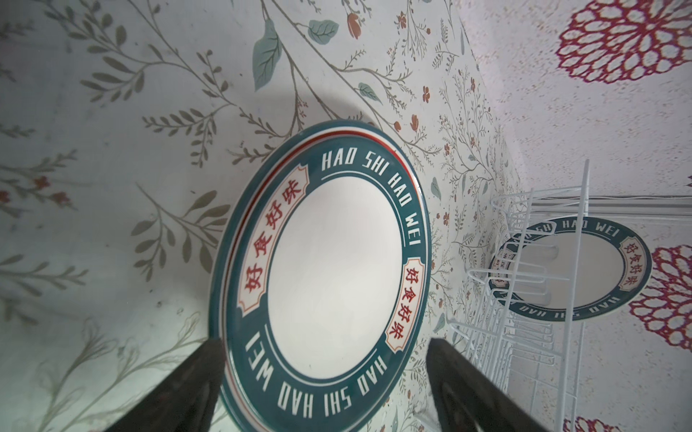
> Sideways adjustment for the round plate seen at 320,276? (Unit: centimeters)
0.2cm left.
> After going 4.7cm forward, am I still short of the round plate seen at 320,276? Yes or no?
Yes.
